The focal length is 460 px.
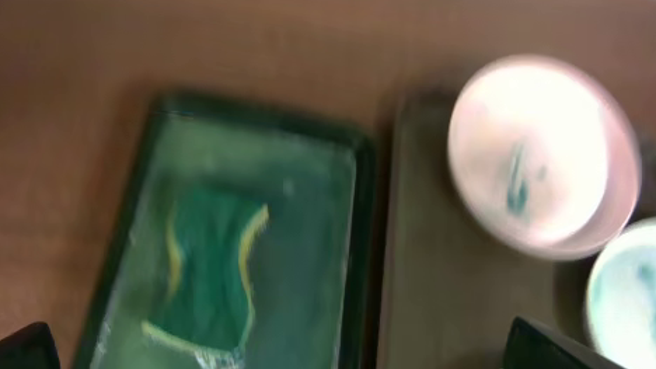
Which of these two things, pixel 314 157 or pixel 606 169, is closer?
pixel 314 157

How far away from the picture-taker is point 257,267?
360 mm

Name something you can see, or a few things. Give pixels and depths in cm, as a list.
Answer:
- sponge (209, 268): 32.4 cm
- green tray (138, 212): 35.1 cm
- brown tray (410, 281): 39.3 cm

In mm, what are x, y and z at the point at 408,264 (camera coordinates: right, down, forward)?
(68, 68, 398)

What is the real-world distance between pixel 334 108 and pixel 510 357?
36.3 cm

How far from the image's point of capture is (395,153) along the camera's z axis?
437 mm

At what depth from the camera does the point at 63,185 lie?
13.68 inches

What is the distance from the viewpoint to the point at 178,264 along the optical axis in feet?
1.056

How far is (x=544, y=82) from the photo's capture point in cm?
47.3

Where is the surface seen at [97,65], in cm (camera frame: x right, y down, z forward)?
(-21.1, -10.9, 39.8)

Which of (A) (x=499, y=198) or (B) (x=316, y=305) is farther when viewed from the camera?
(A) (x=499, y=198)

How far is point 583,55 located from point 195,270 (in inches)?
20.08

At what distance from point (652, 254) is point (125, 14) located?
1.803 feet

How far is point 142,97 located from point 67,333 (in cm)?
20.6

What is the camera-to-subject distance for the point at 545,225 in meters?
0.443

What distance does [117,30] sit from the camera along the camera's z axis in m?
0.417

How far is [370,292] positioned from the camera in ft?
1.244

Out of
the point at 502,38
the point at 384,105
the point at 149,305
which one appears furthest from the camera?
the point at 502,38
